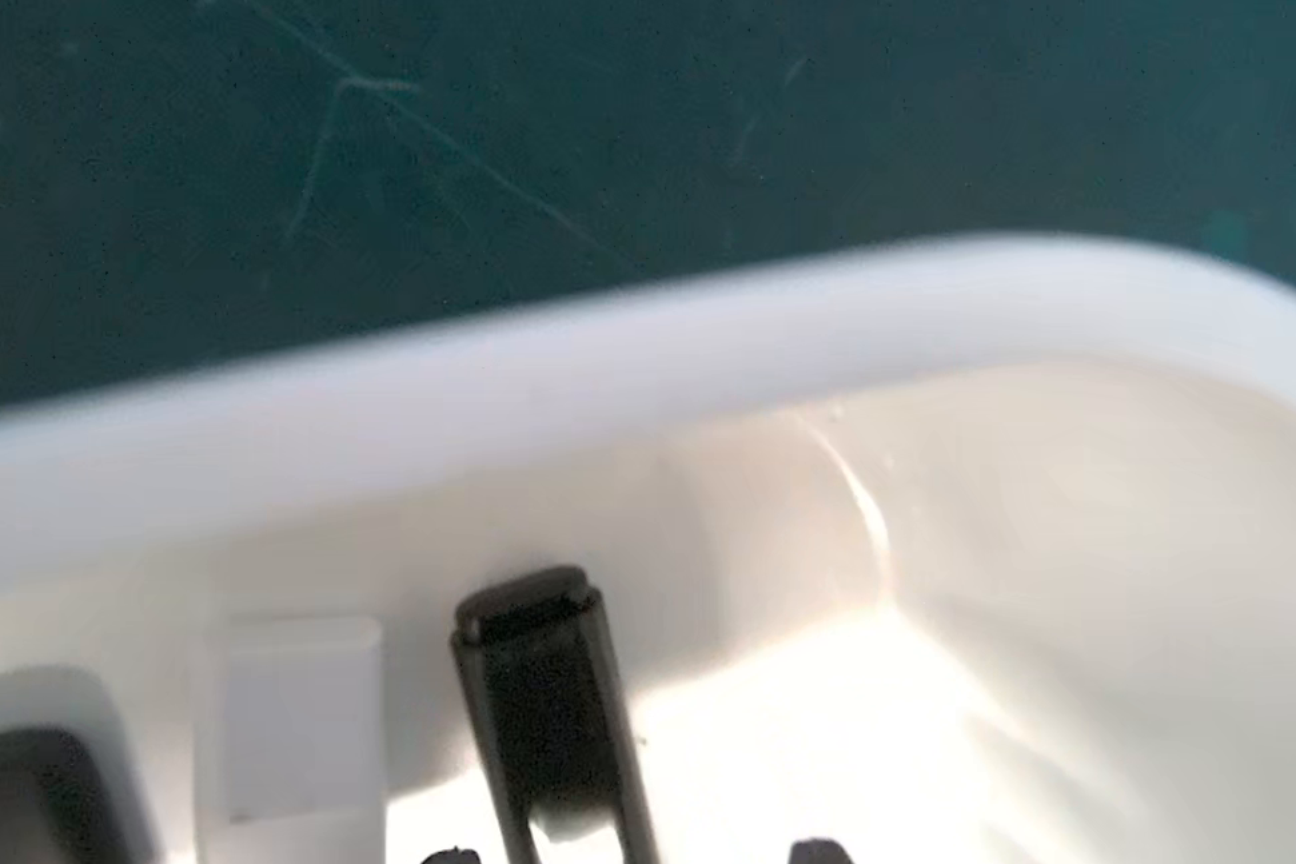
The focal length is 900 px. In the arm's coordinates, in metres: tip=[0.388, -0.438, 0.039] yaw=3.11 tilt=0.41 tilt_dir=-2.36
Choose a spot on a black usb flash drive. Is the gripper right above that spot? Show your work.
Black usb flash drive: pixel (561, 773)
Spot straight below the gripper: (619, 758)
Error right in the image ~ -0.007 m
Error up in the image ~ 0.000 m
Image right, in the arm's axes = (cos(yaw), sin(yaw)) = (cos(3.11), sin(3.11)) = (-1.000, 0.032)
Image up, in the arm's axes = (-sin(yaw), cos(yaw)) = (-0.032, -1.000)
Move = error right * image right + error up * image up = -0.007 * (-1.000, 0.032) + 0.000 * (-0.032, -1.000) = (0.007, 0.000) m
Goal = tip + move = (0.388, -0.438) + (0.007, 0.000) = (0.395, -0.438) m
Length of the move = sqrt(0.007**2 + 0.000**2) = 0.007 m
Lined up (within 0.02 m)? 0.007 < 0.02, so yes
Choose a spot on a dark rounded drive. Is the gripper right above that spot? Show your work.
Dark rounded drive: pixel (12, 855)
Spot straight below the gripper: (619, 758)
Error right in the image ~ -0.062 m
Error up in the image ~ 0.002 m
Image right, in the arm's axes = (cos(yaw), sin(yaw)) = (cos(3.11), sin(3.11)) = (-1.000, 0.032)
Image up, in the arm's axes = (-sin(yaw), cos(yaw)) = (-0.032, -1.000)
Move = error right * image right + error up * image up = -0.062 * (-1.000, 0.032) + 0.002 * (-0.032, -1.000) = (0.062, -0.004) m
Goal = tip + move = (0.388, -0.438) + (0.062, -0.004) = (0.450, -0.442) m
Length of the move = sqrt(0.062**2 + (-0.004)**2) = 0.062 m
Lined up (within 0.02 m)? 0.062 >= 0.02, so no
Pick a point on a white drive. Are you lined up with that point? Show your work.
White drive: pixel (298, 732)
Spot straight below the gripper: (619, 758)
Error right in the image ~ -0.035 m
Error up in the image ~ 0.009 m
Image right, in the arm's axes = (cos(yaw), sin(yaw)) = (cos(3.11), sin(3.11)) = (-1.000, 0.032)
Image up, in the arm's axes = (-sin(yaw), cos(yaw)) = (-0.032, -1.000)
Move = error right * image right + error up * image up = -0.035 * (-1.000, 0.032) + 0.009 * (-0.032, -1.000) = (0.035, -0.010) m
Goal = tip + move = (0.388, -0.438) + (0.035, -0.010) = (0.423, -0.448) m
Length of the move = sqrt(0.035**2 + (-0.010)**2) = 0.036 m
Lined up (within 0.02 m)? 0.036 >= 0.02, so no
